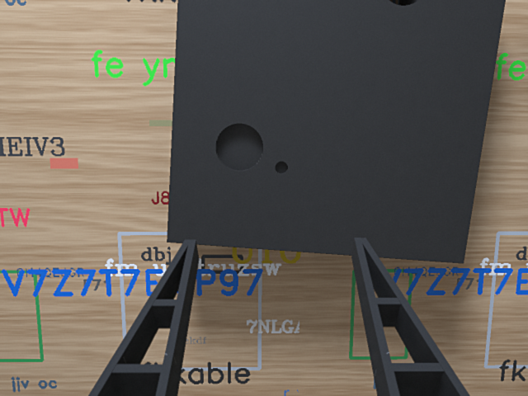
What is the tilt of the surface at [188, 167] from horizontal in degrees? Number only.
0

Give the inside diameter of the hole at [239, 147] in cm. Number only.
3

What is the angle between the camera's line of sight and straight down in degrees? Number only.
10

